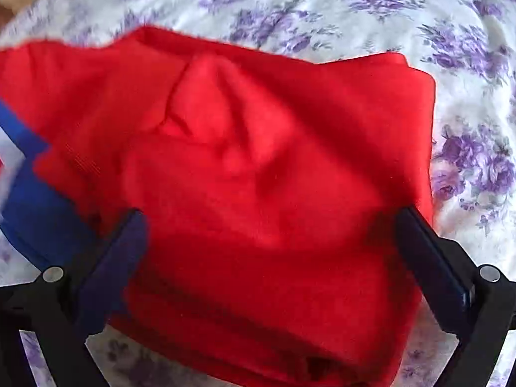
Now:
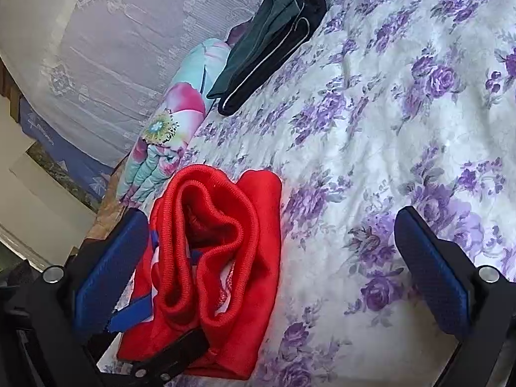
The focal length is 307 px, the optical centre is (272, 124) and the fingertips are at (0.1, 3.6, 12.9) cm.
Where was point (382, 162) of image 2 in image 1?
out of view
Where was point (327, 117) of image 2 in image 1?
[482, 65]
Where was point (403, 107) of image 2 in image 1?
out of view
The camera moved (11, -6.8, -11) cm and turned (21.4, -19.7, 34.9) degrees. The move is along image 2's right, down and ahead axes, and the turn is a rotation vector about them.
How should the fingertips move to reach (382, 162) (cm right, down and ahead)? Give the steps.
Same point in image 1: out of view, so can't triangulate
Estimated depth: about 15.8 cm
Right of the camera: about 5.9 cm
Down from the camera: about 2.1 cm
Offset = (right, down, depth) - fingertips = (5.9, 2.1, 15.8) - (0.1, 3.6, 12.9) = (5.8, -1.5, 2.9) cm
Between the fingers? no
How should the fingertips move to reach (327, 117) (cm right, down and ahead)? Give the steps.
Same point in image 1: (482, 65)
Lens distortion: too large to triangulate
Estimated depth: about 24.2 cm
Right of the camera = (x - centre x) * depth / focal length = (327 - 272) * 24.2 / 307 = 4.3 cm
Down from the camera = (y - centre y) * depth / focal length = (117 - 124) * 24.2 / 307 = -0.6 cm
Offset = (right, down, depth) - fingertips = (4.3, -0.6, 24.2) - (0.1, 3.6, 12.9) = (4.2, -4.2, 11.3) cm
Between the fingers? no
